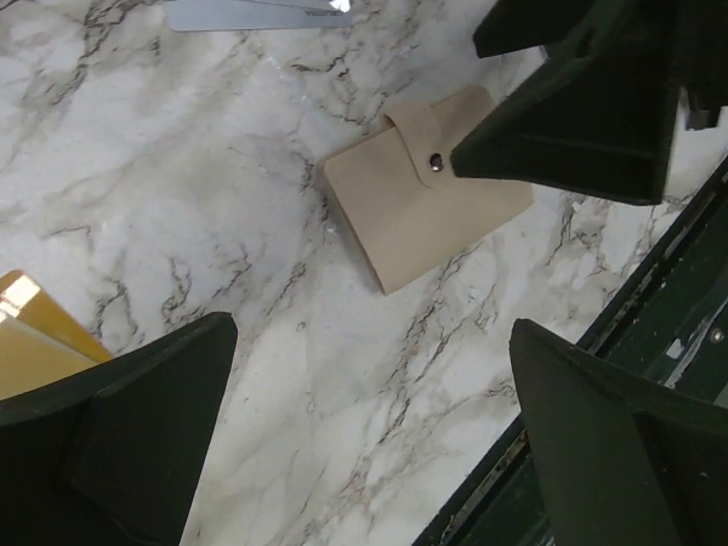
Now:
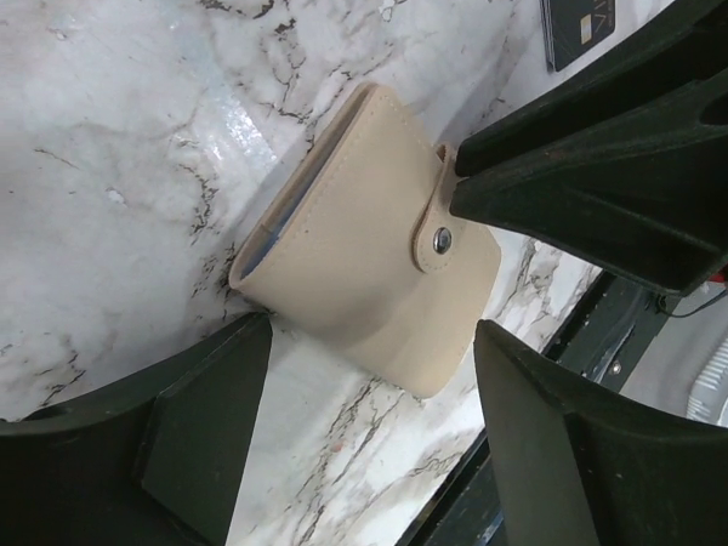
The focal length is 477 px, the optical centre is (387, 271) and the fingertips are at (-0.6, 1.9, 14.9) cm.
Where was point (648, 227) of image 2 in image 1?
[595, 151]
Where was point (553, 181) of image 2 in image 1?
[512, 132]
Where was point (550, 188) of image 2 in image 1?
[514, 139]
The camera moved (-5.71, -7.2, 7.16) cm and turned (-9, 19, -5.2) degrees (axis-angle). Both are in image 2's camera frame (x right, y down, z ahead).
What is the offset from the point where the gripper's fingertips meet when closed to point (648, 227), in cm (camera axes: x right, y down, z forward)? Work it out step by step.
Match in image 1: (595, 151)
Lens distortion: small
Without the rotation = (595, 151) rotated by (9, -19, 5.2) degrees = (443, 93)
Parallax in x = 443 - 648 = -205 px
Pixels from centre = 443 - 387 = 56 px
Depth = (focal length * move right - pixels from centre * move ahead) / parallax = (477 * (-5.71) - 56 * 7.16) / (-205) = (-2723.67 - 400.96) / (-205) = -3124.63 / (-205) = 15.2 cm
Right of the camera = (x - centre x) * depth / focal length = (648 - 387) * 15.2 / 477 = 8.3 cm
Down from the camera = (y - centre y) * depth / focal length = (227 - 271) * 15.2 / 477 = -1.4 cm
From the fingertips = (right, down, depth) - fingertips = (8.3, -1.4, 15.2) - (-0.6, 1.9, 14.9) = (8.9, -3.3, 0.3) cm
Between the fingers? no
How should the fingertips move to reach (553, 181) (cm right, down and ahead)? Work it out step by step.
Match in image 1: (512, 132)
Lens distortion: small
Without the rotation = (512, 132) rotated by (9, -19, 5.2) degrees = (369, 58)
Parallax in x = 369 - 553 = -184 px
Pixels from centre = 369 - 387 = -18 px
Depth = (focal length * move right - pixels from centre * move ahead) / parallax = (477 * (-5.71) - (-18) * 7.16) / (-184) = (-2723.67 - (-128.88)) / (-184) = -2594.79 / (-184) = 14.1 cm
Right of the camera = (x - centre x) * depth / focal length = (553 - 387) * 14.1 / 477 = 4.9 cm
Down from the camera = (y - centre y) * depth / focal length = (181 - 271) * 14.1 / 477 = -2.7 cm
From the fingertips = (right, down, depth) - fingertips = (4.9, -2.7, 14.1) - (-0.6, 1.9, 14.9) = (5.5, -4.6, -0.8) cm
Between the fingers? no
